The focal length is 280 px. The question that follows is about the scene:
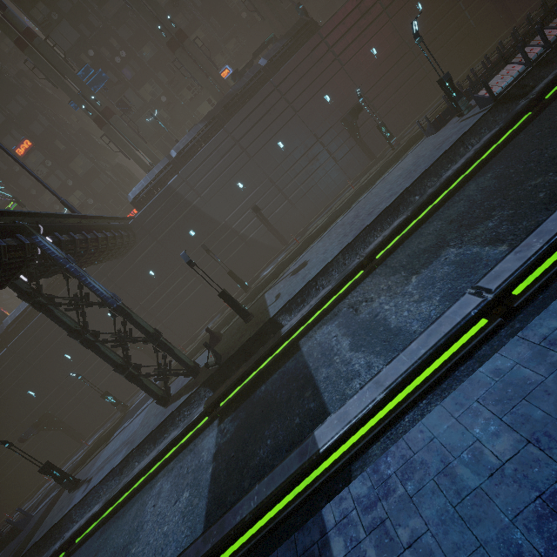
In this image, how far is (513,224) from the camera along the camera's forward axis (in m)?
8.14

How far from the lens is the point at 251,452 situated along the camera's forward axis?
30.1ft

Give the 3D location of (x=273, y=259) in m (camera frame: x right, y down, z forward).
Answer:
(-0.47, -1.82, 27.08)

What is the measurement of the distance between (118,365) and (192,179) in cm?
1780

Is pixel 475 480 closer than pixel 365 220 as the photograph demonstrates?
Yes

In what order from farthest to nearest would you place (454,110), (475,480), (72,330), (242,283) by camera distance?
(242,283), (454,110), (72,330), (475,480)

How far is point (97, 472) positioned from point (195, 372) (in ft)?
29.1

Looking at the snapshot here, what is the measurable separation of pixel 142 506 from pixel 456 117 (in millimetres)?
26087

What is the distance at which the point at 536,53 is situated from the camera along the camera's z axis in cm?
1379

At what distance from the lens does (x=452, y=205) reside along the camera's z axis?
1162 cm

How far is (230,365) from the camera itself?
47.9 ft

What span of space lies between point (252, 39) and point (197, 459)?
43.6 meters

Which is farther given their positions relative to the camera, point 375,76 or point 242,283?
point 375,76

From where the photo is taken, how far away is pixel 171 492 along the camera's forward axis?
11.0 meters

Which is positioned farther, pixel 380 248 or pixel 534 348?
pixel 380 248

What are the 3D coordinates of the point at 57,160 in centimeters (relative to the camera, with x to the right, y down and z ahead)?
(-2714, -1445, 3412)

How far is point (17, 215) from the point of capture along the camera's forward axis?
13.4m

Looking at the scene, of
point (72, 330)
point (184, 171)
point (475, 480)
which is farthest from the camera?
point (184, 171)

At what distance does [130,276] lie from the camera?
27344 millimetres

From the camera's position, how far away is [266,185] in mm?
27203

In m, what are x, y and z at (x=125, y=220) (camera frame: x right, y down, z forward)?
(-14.10, -5.34, 25.70)

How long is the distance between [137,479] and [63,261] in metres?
11.4

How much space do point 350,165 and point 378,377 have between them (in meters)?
25.9
